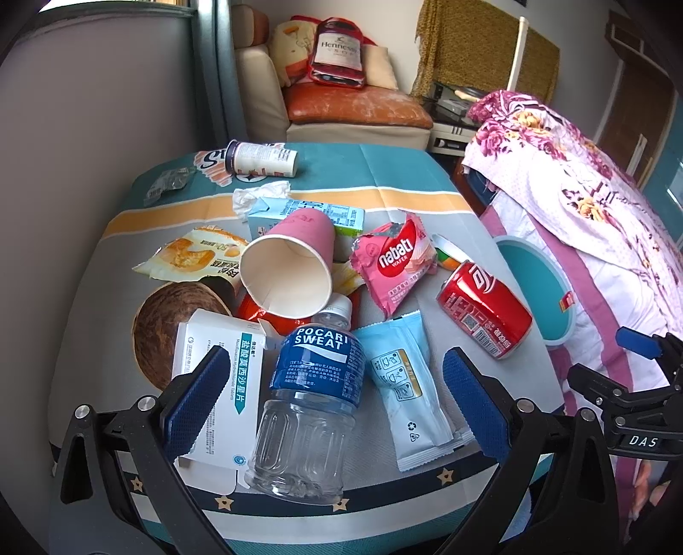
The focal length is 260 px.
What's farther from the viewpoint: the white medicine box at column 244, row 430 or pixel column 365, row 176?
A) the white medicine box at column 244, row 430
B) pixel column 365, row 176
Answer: B
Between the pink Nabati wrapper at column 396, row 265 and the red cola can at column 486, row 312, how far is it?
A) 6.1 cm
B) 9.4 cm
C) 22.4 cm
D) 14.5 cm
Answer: B
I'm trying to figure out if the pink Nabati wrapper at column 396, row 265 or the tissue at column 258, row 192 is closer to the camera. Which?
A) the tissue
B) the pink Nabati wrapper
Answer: B
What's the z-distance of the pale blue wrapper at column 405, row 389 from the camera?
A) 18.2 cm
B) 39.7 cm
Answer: A
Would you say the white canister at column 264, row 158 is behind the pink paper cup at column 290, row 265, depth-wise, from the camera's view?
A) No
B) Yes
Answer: B
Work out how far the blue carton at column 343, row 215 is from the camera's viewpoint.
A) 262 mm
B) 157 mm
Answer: A
